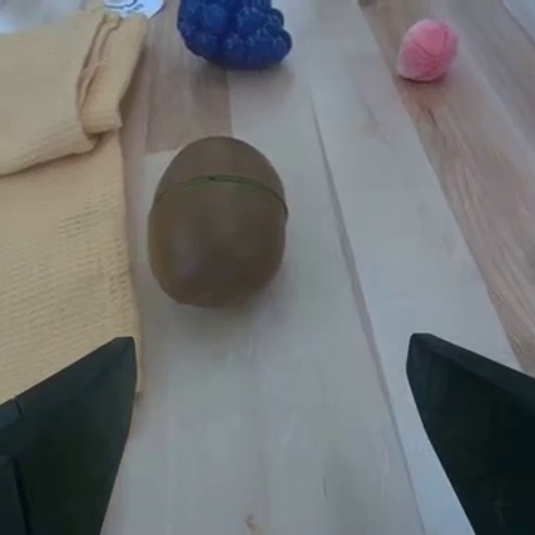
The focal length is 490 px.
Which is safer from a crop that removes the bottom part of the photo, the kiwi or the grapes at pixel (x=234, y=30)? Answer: The grapes.
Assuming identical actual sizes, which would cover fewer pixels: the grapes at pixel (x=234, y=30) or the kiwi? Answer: The grapes.
